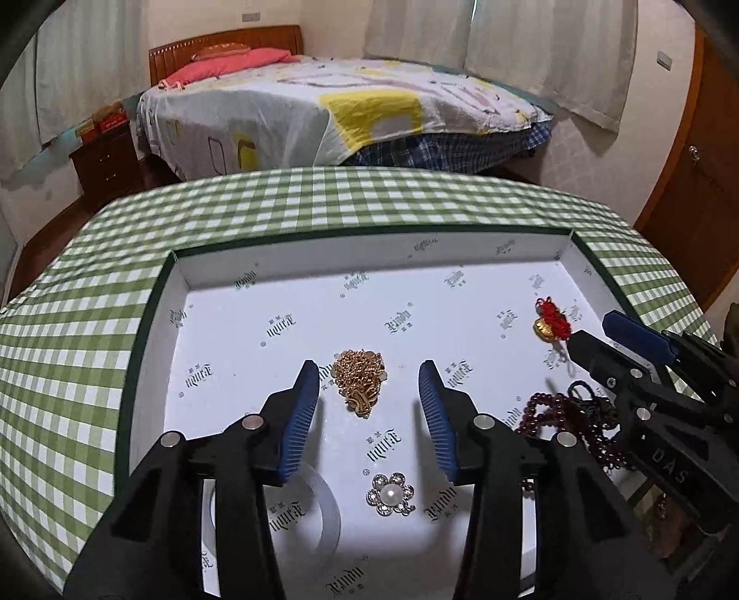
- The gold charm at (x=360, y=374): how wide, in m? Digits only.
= 0.028
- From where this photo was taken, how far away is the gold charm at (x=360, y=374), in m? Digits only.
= 0.145
